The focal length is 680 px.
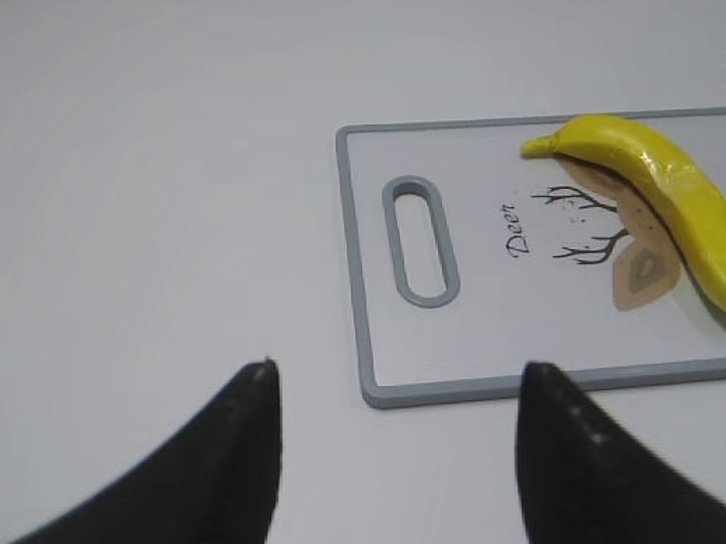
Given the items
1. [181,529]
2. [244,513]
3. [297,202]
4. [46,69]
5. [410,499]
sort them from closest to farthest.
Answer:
[181,529] → [244,513] → [410,499] → [297,202] → [46,69]

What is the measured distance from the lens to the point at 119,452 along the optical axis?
37.0cm

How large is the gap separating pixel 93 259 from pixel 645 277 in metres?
0.352

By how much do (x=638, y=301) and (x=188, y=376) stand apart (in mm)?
272

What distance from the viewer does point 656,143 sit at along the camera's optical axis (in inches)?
17.97

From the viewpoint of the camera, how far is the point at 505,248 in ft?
1.470

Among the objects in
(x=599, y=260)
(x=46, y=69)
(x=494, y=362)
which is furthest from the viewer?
(x=46, y=69)

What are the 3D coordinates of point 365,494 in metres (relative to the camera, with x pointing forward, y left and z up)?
(0.355, -0.002, -0.112)

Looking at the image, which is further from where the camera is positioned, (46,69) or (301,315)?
(46,69)

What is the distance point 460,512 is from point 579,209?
0.225 metres

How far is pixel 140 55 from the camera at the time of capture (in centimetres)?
58.7

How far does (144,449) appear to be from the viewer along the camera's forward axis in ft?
1.215

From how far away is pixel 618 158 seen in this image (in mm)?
465

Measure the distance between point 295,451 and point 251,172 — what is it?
0.705 feet

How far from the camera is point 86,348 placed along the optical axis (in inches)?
16.06

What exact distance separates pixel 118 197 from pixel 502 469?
0.311m

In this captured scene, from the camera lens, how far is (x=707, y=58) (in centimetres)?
58.4

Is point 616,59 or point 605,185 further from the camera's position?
point 616,59

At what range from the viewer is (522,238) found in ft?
1.485

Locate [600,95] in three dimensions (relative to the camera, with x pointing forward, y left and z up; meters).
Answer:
(0.552, -0.195, 0.145)

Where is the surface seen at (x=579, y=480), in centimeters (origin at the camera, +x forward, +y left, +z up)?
(8.8, -2.7, -2.6)

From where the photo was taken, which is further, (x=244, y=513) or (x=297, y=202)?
(x=297, y=202)

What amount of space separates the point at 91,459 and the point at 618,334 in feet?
0.984
